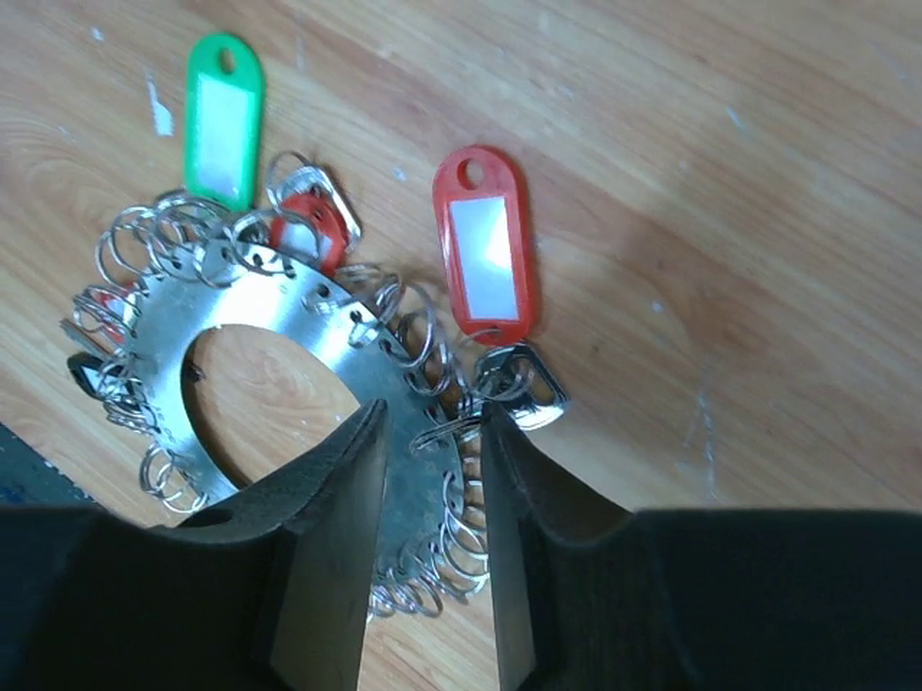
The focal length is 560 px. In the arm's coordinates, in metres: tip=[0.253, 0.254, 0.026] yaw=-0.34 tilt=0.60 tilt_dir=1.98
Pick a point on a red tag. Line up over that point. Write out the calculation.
Red tag: at (479, 186)
Spot straight below the gripper: (451, 395)
Offset right in the image ≈ 0.008 m
Offset up in the image ≈ 0.058 m
Image right, in the arm's axes = (cos(yaw), sin(yaw)) = (cos(-0.34), sin(-0.34)) = (0.943, -0.333)
Image up, in the arm's axes = (-sin(yaw), cos(yaw)) = (0.333, 0.943)
Move = offset right * image right + offset up * image up = 0.008 * (0.943, -0.333) + 0.058 * (0.333, 0.943) = (0.027, 0.052) m
Goal = tip + move = (0.253, 0.254) + (0.027, 0.052) = (0.280, 0.306) m
Distance to move = sqrt(0.027^2 + 0.052^2) = 0.059 m
Lined up to begin with (within 0.02 m)? 0.059 >= 0.02, so no
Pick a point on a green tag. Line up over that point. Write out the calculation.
Green tag: at (225, 85)
Spot straight below the gripper: (451, 395)
Offset right in the image ≈ -0.063 m
Offset up in the image ≈ 0.079 m
Image right, in the arm's axes = (cos(yaw), sin(yaw)) = (cos(-0.34), sin(-0.34)) = (0.943, -0.333)
Image up, in the arm's axes = (-sin(yaw), cos(yaw)) = (0.333, 0.943)
Move = offset right * image right + offset up * image up = -0.063 * (0.943, -0.333) + 0.079 * (0.333, 0.943) = (-0.033, 0.095) m
Goal = tip + move = (0.253, 0.254) + (-0.033, 0.095) = (0.220, 0.349) m
Distance to move = sqrt((-0.033)^2 + 0.095^2) = 0.101 m
Lined up to begin with (within 0.02 m)? 0.101 >= 0.02, so no
